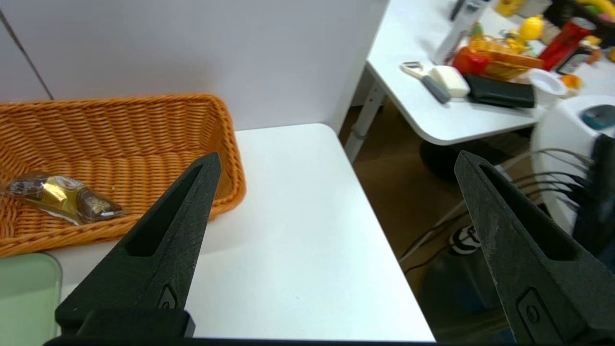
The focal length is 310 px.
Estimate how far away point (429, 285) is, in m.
1.142
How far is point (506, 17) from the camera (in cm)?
108.0
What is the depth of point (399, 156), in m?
1.662
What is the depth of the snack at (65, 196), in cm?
35.5
